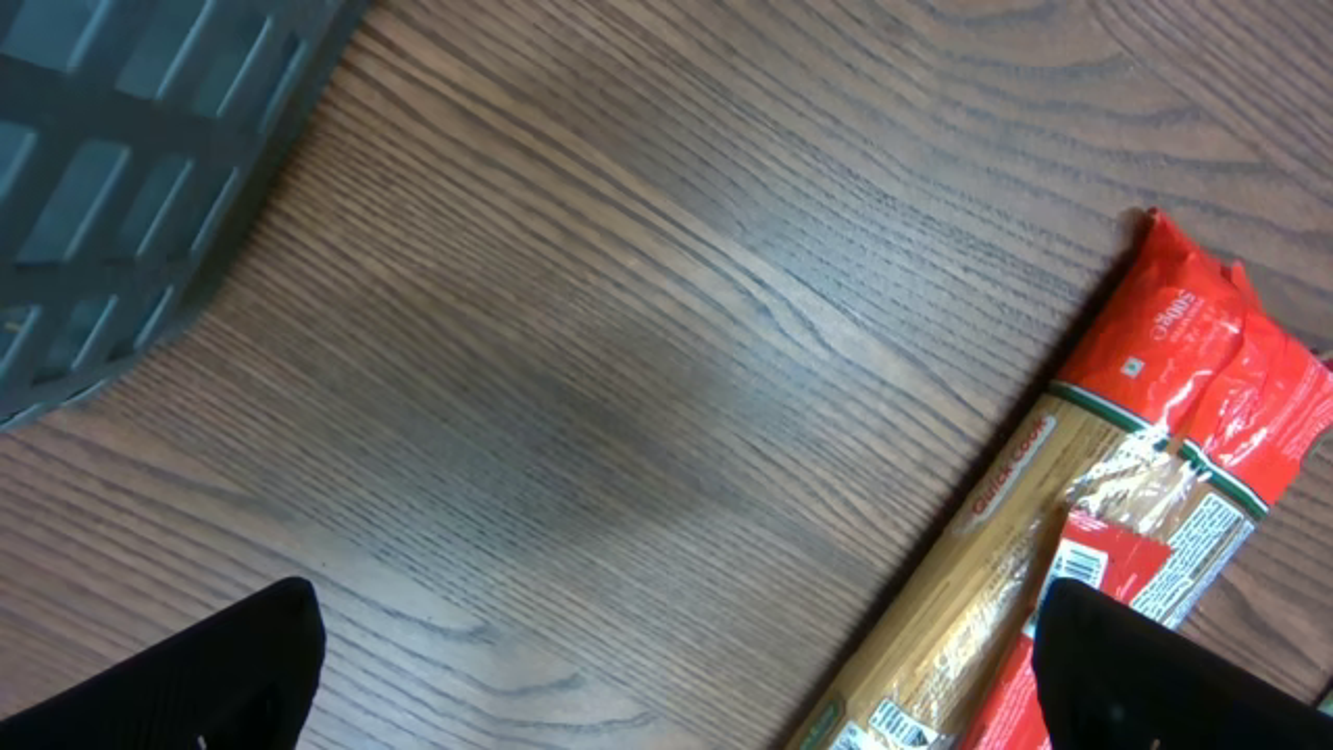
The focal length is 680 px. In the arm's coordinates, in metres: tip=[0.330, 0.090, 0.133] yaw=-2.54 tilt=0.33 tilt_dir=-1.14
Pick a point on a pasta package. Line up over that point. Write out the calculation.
Pasta package: at (1169, 430)
Spot straight below the gripper: (643, 419)
Error right in the image ≈ 0.163 m
Error up in the image ≈ 0.004 m
Image right, in the arm's axes = (cos(yaw), sin(yaw)) = (cos(-2.54), sin(-2.54)) = (-0.824, -0.566)
Image up, in the arm's axes = (-sin(yaw), cos(yaw)) = (0.566, -0.824)
Move = error right × image right + error up × image up = 0.163 × (-0.824, -0.566) + 0.004 × (0.566, -0.824) = (-0.132, -0.096) m
Goal = tip + move = (0.330, 0.090) + (-0.132, -0.096) = (0.198, -0.006) m
Length of the move = √((-0.132)² + (-0.096)²) = 0.163 m
Lined up before moving (within 0.02 m)? 0.163 ≥ 0.02, so no
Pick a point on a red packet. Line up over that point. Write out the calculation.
Red packet: at (1109, 559)
Spot straight below the gripper: (643, 419)
Error right in the image ≈ 0.142 m
Error up in the image ≈ -0.035 m
Image right, in the arm's axes = (cos(yaw), sin(yaw)) = (cos(-2.54), sin(-2.54)) = (-0.824, -0.566)
Image up, in the arm's axes = (-sin(yaw), cos(yaw)) = (0.566, -0.824)
Move = error right × image right + error up × image up = 0.142 × (-0.824, -0.566) + (-0.035) × (0.566, -0.824) = (-0.137, -0.052) m
Goal = tip + move = (0.330, 0.090) + (-0.137, -0.052) = (0.193, 0.038) m
Length of the move = √((-0.137)² + (-0.052)²) = 0.147 m
Lined up before moving (within 0.02 m)? 0.147 ≥ 0.02, so no
